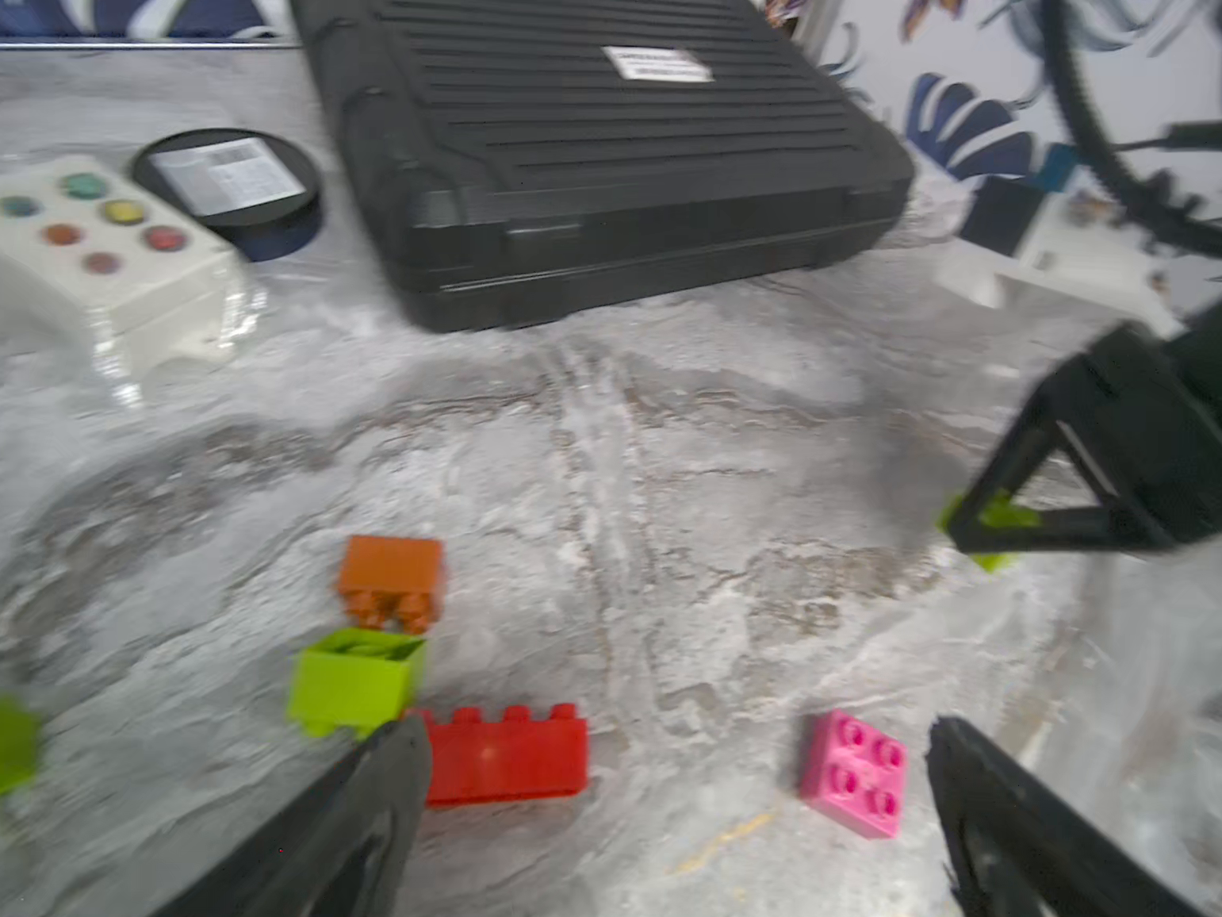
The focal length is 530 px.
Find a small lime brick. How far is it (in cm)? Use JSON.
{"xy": [356, 679], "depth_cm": 16.8}
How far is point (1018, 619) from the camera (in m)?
0.29
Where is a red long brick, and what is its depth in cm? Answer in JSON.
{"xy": [506, 759], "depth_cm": 16.8}
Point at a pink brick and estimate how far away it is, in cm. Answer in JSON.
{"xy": [856, 775], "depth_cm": 20.5}
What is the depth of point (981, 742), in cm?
8.5
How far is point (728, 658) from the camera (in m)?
0.23
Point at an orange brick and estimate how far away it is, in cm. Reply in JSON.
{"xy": [388, 577], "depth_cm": 18.8}
